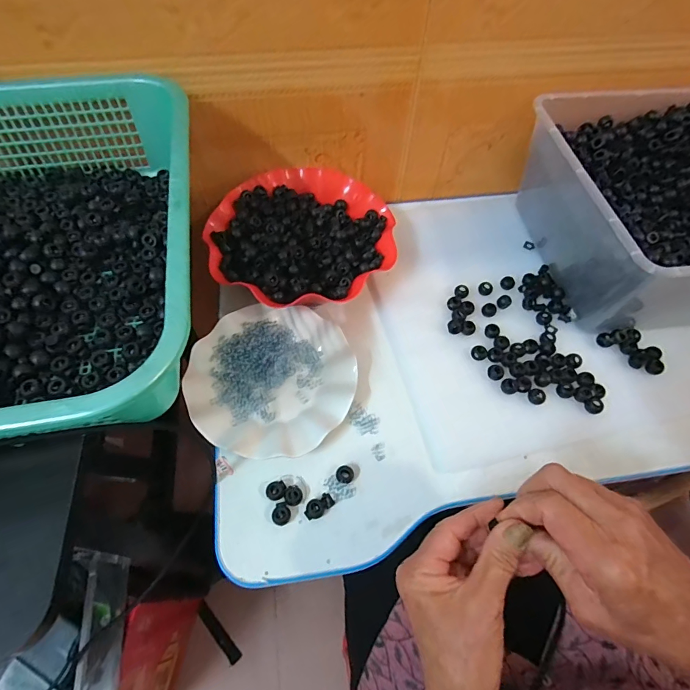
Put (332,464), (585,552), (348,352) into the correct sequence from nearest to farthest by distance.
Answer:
(585,552)
(332,464)
(348,352)

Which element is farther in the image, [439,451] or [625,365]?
[625,365]

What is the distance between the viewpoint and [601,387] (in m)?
0.446

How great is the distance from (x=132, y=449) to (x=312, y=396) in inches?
10.13

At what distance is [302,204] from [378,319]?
18.7 cm

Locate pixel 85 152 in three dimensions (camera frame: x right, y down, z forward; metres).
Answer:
(-0.300, -0.222, 0.463)

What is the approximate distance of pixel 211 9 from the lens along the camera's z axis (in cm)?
40.1

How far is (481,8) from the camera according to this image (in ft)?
1.428

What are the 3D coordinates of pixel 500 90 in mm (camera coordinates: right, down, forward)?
(196, -321, 514)

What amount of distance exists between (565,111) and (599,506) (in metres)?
0.598

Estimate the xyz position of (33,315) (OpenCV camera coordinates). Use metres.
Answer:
(-0.278, -0.026, 0.354)

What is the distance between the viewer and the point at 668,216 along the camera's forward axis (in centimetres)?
53.0

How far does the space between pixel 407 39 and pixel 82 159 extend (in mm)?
395

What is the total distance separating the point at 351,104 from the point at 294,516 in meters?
0.479

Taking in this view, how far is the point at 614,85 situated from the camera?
54.9cm

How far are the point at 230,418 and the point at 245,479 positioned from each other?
0.066 metres

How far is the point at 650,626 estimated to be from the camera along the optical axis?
21.7 centimetres

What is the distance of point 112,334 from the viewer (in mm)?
352

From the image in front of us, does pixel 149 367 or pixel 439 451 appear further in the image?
pixel 439 451

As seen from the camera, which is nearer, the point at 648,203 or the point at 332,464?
the point at 332,464

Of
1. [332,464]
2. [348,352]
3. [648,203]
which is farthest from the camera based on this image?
[648,203]

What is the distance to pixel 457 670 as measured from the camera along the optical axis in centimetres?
23.5

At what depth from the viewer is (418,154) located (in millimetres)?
568
